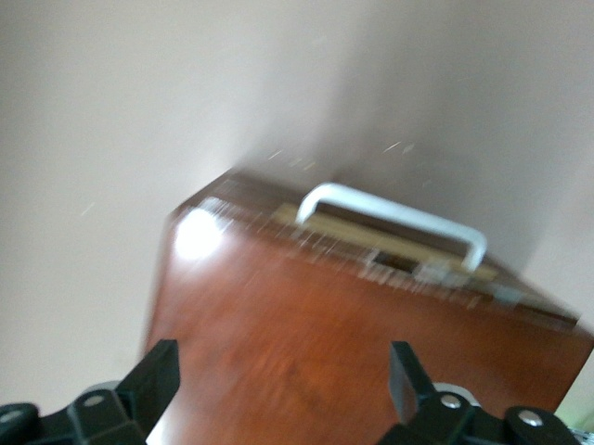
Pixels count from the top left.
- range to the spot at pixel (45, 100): 422 millimeters
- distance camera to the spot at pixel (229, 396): 288 millimeters
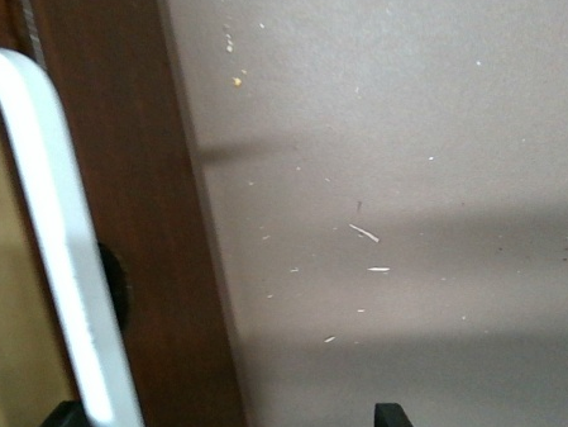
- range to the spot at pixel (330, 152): 258 millimeters
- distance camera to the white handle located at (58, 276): 122 millimeters
